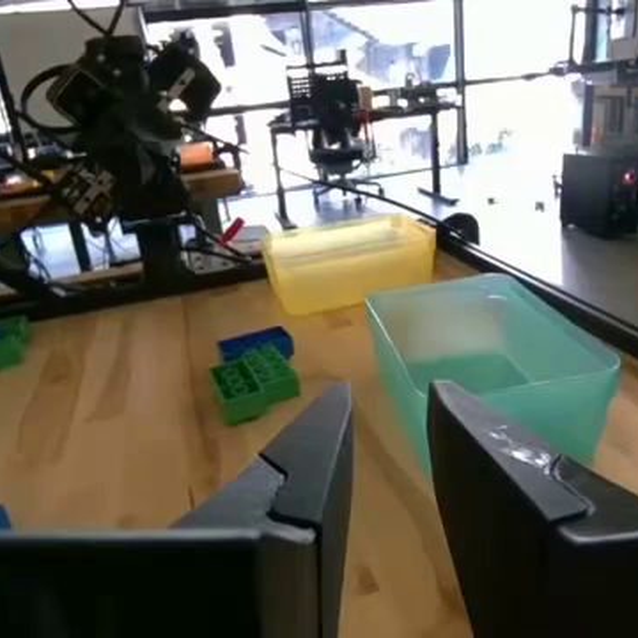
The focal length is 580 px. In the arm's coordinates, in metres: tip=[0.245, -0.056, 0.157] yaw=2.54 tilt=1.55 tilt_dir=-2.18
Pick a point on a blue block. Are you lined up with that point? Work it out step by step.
Blue block: at (234, 346)
Where the gripper would land, going straight down: below the picture
Error right in the picture ≈ -0.128 m
Error up in the picture ≈ 0.385 m
Picture right, in the arm's axes = (cos(yaw), sin(yaw)) = (cos(2.54), sin(2.54)) = (-0.824, 0.566)
Picture up, in the arm's axes = (-sin(yaw), cos(yaw)) = (-0.566, -0.824)
Move = error right × picture right + error up × picture up = -0.128 × (-0.824, 0.566) + 0.385 × (-0.566, -0.824) = (-0.112, -0.390) m
Goal = tip + move = (0.245, -0.056) + (-0.112, -0.390) = (0.133, -0.446) m
Distance to move = √((-0.112)² + (-0.390)²) = 0.406 m
Lined up (within 0.02 m)? 0.406 ≥ 0.02, so no
